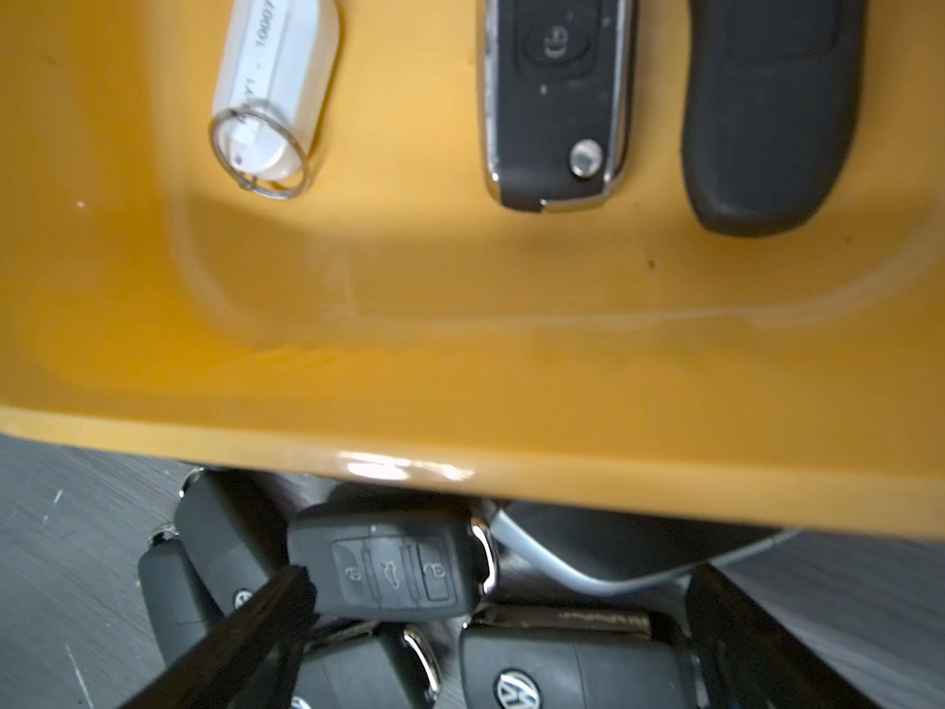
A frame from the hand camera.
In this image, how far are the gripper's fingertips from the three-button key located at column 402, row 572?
0.039 metres
